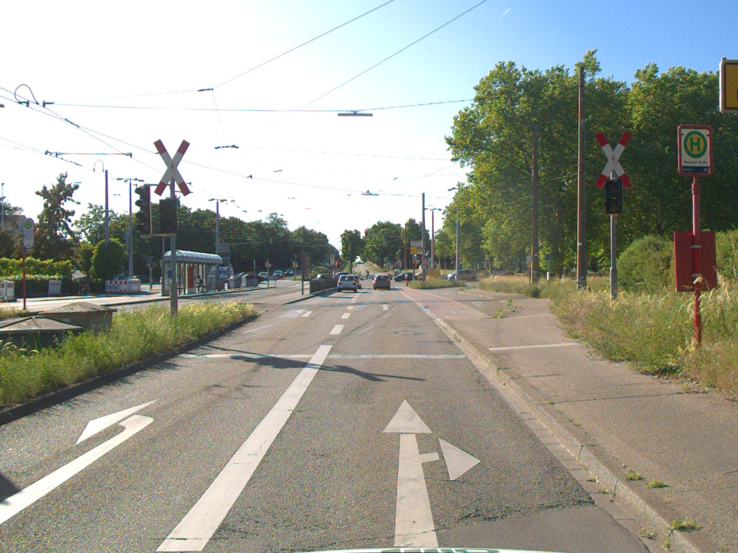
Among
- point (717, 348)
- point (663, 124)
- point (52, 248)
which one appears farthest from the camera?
point (52, 248)

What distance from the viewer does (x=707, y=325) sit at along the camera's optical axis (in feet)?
30.5

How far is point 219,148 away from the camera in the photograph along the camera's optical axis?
2510 cm

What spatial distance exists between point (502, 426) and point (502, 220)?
53.4m

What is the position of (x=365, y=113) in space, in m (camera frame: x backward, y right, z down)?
(-34.45, -0.15, -7.19)

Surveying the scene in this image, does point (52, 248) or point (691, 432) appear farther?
point (52, 248)

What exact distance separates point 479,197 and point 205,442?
48659 millimetres

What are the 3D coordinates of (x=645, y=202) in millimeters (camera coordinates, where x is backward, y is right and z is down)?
(-53683, 20253, -5136)

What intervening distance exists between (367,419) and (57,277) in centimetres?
5428

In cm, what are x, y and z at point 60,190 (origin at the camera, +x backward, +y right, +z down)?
(-6819, -2771, -742)

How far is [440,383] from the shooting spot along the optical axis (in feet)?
33.7

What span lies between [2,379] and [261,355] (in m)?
5.91

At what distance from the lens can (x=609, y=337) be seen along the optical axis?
37.6 ft

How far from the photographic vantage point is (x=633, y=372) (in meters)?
9.64

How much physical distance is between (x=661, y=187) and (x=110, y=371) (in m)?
51.8

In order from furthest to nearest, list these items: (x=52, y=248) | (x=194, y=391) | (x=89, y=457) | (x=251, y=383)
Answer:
(x=52, y=248), (x=251, y=383), (x=194, y=391), (x=89, y=457)

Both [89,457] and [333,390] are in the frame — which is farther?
[333,390]

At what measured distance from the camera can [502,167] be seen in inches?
2130

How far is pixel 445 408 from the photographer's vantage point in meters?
8.48

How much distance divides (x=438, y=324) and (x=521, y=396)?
485 inches

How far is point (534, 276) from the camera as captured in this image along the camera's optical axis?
168 feet

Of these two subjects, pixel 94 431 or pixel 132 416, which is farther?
pixel 132 416

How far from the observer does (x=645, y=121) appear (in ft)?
189
